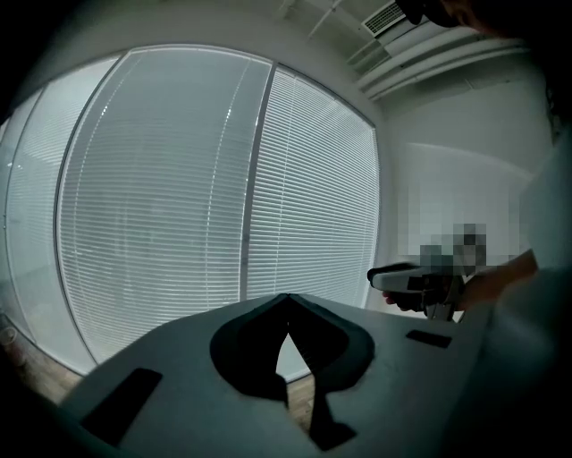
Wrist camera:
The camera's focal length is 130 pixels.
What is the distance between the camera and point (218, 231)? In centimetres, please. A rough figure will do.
56 centimetres
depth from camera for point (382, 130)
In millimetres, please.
1164 millimetres
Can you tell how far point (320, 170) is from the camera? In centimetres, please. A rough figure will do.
80 centimetres
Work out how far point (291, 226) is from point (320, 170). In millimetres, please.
409 millimetres
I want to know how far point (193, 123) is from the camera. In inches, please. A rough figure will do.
18 inches
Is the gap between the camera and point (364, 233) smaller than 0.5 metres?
No
